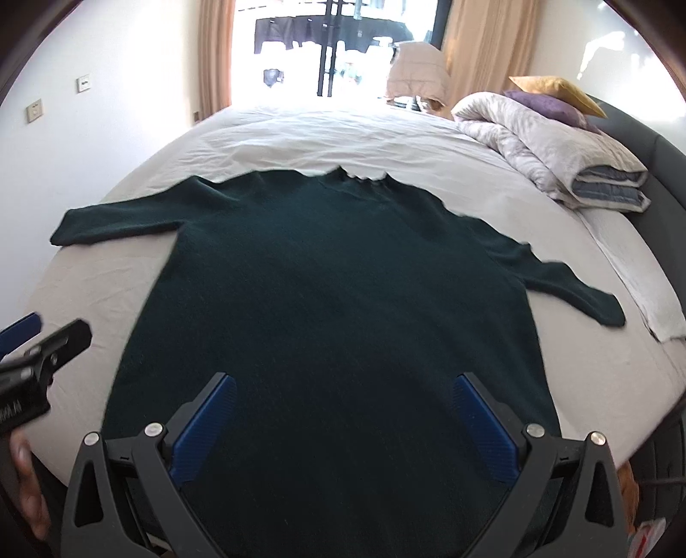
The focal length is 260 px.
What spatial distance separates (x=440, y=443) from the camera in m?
0.192

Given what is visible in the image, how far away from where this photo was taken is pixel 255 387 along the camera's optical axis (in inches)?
7.93

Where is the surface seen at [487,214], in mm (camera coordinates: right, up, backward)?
(326, 191, -517)

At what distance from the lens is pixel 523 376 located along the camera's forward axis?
24.7cm

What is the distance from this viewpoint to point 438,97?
176.5cm

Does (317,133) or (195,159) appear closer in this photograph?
(195,159)

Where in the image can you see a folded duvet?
[553,146]

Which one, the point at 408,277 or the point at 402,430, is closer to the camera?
the point at 402,430

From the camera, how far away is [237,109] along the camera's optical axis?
0.854m

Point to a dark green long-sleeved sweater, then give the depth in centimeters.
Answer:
(335, 279), 28.4 centimeters

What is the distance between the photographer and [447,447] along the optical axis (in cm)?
19.0

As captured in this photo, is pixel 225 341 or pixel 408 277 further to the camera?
pixel 408 277

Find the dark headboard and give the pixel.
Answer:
[660, 172]

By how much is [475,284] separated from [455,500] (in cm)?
26.6

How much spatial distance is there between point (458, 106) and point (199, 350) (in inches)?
71.46

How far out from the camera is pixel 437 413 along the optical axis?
0.210m

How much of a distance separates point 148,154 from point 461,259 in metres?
2.314

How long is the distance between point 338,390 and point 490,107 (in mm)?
1538

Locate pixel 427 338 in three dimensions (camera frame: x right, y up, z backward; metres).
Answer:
(0.086, -0.040, -0.262)

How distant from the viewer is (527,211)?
60.0cm
